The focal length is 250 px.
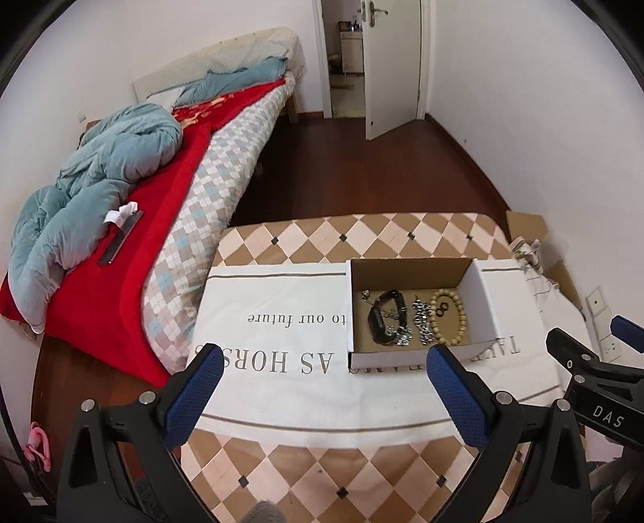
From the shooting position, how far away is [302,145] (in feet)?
5.305

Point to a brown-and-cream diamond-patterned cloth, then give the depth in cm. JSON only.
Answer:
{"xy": [362, 237], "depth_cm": 42.4}

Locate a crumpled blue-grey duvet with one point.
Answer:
(101,181)

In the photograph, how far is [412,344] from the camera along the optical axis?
0.307 metres

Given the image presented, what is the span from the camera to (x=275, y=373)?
30.0 cm

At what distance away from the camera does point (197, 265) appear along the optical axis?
1.454 feet

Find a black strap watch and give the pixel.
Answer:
[384,317]

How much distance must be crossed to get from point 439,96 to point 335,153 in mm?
1102

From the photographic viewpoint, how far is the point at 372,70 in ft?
3.784

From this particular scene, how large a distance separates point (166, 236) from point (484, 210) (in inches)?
55.23

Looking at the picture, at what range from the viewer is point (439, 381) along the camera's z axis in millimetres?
95

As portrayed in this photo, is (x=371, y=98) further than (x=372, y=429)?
Yes

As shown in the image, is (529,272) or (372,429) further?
(529,272)

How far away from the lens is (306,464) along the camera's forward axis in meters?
0.228

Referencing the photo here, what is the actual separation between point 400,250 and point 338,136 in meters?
1.615

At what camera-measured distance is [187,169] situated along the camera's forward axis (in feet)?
1.831

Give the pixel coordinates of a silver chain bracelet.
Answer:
[423,321]

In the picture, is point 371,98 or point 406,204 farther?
point 371,98

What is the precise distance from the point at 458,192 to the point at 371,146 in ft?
2.265

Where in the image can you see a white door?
(392, 60)

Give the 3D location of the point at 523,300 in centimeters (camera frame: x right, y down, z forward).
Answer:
(34.3, 4.7, 32.0)

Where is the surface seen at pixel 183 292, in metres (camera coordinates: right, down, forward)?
(-0.256, 0.035, 0.399)
